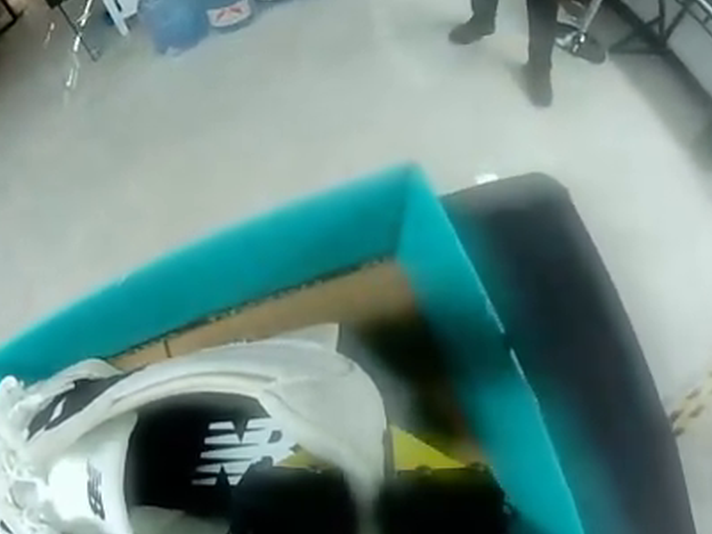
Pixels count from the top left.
<question>Find the depth of the spot at pixel [278, 155].</question>
<answer>~1.34m.</answer>
<question>Tell me which of the spot at pixel [102, 95] and the spot at pixel [679, 202] sits nearer to the lens.</question>
<answer>The spot at pixel [679, 202].</answer>
<question>For the spot at pixel [184, 232] and the spot at pixel [485, 64], which is farther from the camera?</question>
<answer>The spot at pixel [485, 64].</answer>
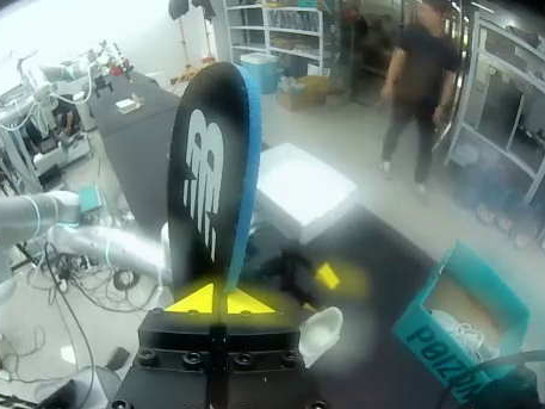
<question>Find the depth of the spot at pixel [142, 53].</question>
<answer>~3.36m.</answer>
<question>Tell me which of the spot at pixel [290, 113] and the spot at pixel [147, 203] sits nearer to the lens.</question>
<answer>The spot at pixel [147, 203].</answer>
<question>For the spot at pixel [320, 174] and the spot at pixel [211, 28], which is farther from the camera?</question>
<answer>The spot at pixel [211, 28].</answer>
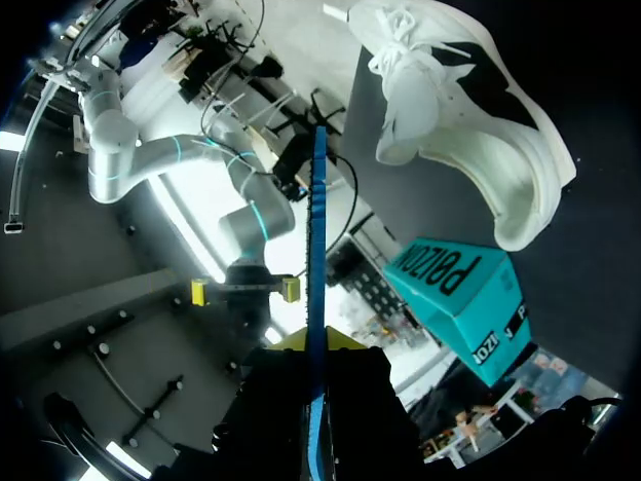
<question>Find the depth of the spot at pixel [153, 311].</question>
<answer>~2.10m.</answer>
<question>Tell me which of the spot at pixel [269, 165] and the spot at pixel [374, 207] sits nearer to the lens.</question>
<answer>The spot at pixel [374, 207].</answer>
<question>For the spot at pixel [394, 131] and the spot at pixel [432, 337], which is farther from the camera?</question>
<answer>The spot at pixel [432, 337].</answer>
